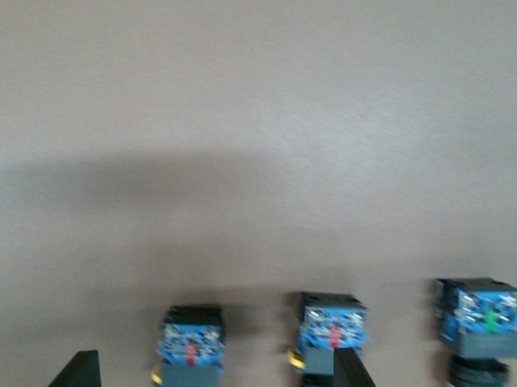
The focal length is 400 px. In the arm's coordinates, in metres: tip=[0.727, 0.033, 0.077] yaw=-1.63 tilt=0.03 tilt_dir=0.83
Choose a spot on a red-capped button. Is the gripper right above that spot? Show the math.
Red-capped button: pixel (323, 375)
Where the gripper would land: (226, 297)
Gap right in the image ≈ 0.054 m
Gap up in the image ≈ -0.039 m
Image right, in the arm's axes = (cos(yaw), sin(yaw)) = (cos(-1.63), sin(-1.63)) = (-0.059, -0.998)
Image up, in the arm's axes = (-sin(yaw), cos(yaw)) = (0.998, -0.059)
Move = gap right × image right + gap up × image up = 0.054 × (-0.059, -0.998) + (-0.039) × (0.998, -0.059) = (-0.042, -0.052) m
Target = tip + move = (0.727, 0.033) + (-0.042, -0.052) = (0.685, -0.019) m
Distance to move = √((-0.042)² + (-0.052)²) = 0.067 m
Lined up (within 0.02 m)? 0.067 ≥ 0.02, so no
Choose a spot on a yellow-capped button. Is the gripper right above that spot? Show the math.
Yellow-capped button: pixel (479, 353)
Where the gripper would land: (226, 297)
Gap right in the image ≈ 0.140 m
Gap up in the image ≈ -0.026 m
Image right, in the arm's axes = (cos(yaw), sin(yaw)) = (cos(-1.63), sin(-1.63)) = (-0.059, -0.998)
Image up, in the arm's axes = (-sin(yaw), cos(yaw)) = (0.998, -0.059)
Move = gap right × image right + gap up × image up = 0.140 × (-0.059, -0.998) + (-0.026) × (0.998, -0.059) = (-0.034, -0.138) m
Target = tip + move = (0.727, 0.033) + (-0.034, -0.138) = (0.693, -0.105) m
Distance to move = √((-0.034)² + (-0.138)²) = 0.142 m
Lined up (within 0.02 m)? 0.142 ≥ 0.02, so no
